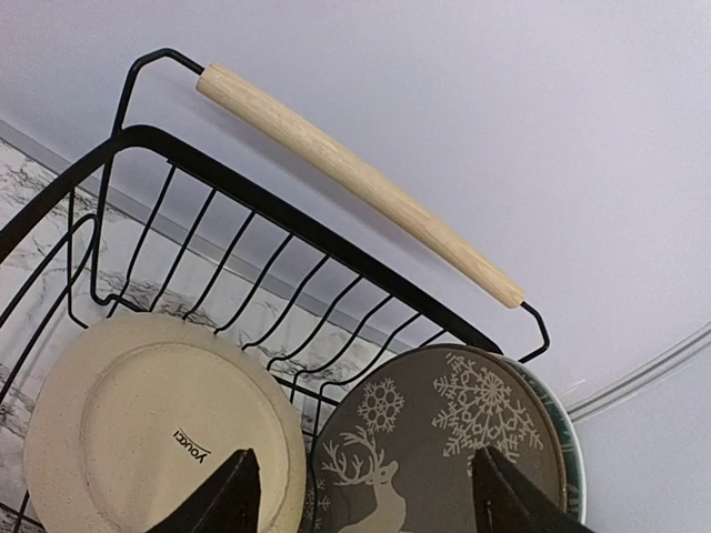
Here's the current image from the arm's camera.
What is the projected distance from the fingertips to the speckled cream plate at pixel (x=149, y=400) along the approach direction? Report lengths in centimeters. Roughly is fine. Looks like 8 cm.
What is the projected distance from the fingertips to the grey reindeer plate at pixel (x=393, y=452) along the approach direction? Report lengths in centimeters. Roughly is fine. Looks like 10 cm.
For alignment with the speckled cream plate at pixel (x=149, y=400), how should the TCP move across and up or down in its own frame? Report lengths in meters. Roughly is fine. It's 0.13 m left and 0.06 m down.
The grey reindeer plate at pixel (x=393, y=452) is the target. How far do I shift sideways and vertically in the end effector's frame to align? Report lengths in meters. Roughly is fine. You'd move 0.02 m right and 0.12 m down.
